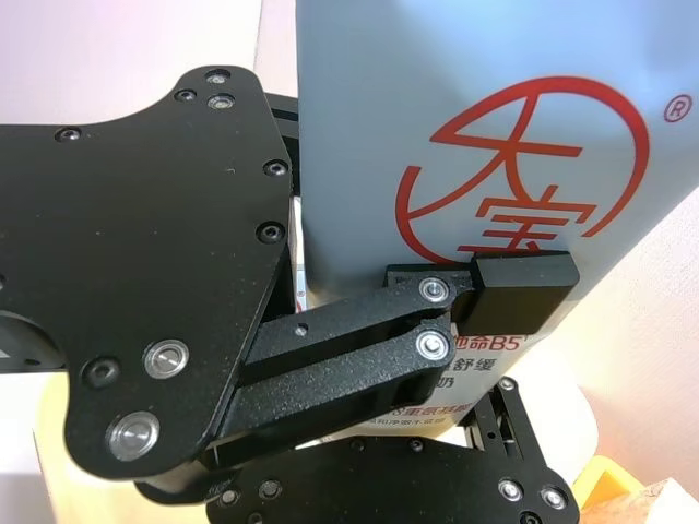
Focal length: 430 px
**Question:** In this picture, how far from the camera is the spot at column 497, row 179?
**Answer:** Approximately 68 millimeters.

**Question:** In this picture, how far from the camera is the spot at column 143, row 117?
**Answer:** Approximately 82 millimeters.

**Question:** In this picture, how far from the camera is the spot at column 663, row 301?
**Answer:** Approximately 294 millimeters.

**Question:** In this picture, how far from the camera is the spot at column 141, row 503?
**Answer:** Approximately 283 millimeters.

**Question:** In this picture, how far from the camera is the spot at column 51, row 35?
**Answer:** Approximately 494 millimeters.

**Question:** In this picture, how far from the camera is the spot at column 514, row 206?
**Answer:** Approximately 72 millimeters.

